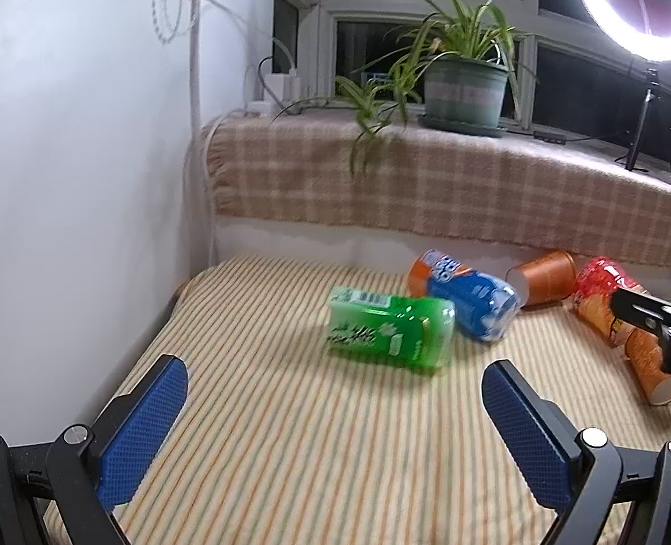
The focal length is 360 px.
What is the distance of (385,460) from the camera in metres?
0.240

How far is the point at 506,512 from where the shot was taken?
0.621 feet

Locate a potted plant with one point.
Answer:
(466, 89)

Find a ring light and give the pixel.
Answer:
(639,11)

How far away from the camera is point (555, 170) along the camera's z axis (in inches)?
15.31

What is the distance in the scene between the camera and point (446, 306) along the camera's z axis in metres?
0.316

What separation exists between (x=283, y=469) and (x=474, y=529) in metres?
0.145

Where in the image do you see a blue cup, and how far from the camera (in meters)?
(469, 302), 0.354 meters

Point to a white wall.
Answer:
[14,213]

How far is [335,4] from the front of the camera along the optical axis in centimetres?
91.5

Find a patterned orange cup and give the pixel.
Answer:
(651, 371)

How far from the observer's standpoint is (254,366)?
1.070ft

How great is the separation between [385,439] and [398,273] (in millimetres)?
280

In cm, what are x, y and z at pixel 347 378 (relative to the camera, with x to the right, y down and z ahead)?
(1.1, 9.8, 31.8)

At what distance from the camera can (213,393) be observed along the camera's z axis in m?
0.290

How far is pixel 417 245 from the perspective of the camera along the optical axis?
0.480 meters

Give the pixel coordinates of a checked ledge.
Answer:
[446, 190]

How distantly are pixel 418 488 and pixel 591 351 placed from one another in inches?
11.18

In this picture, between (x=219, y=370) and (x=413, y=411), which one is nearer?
(x=413, y=411)

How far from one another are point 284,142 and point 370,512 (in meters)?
0.423

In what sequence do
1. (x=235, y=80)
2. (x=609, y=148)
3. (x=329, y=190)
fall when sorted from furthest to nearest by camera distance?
(x=609, y=148) → (x=235, y=80) → (x=329, y=190)

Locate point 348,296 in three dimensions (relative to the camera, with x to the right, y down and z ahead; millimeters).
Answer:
(13, 23, 336)

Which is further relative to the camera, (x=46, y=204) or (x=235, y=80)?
(x=235, y=80)
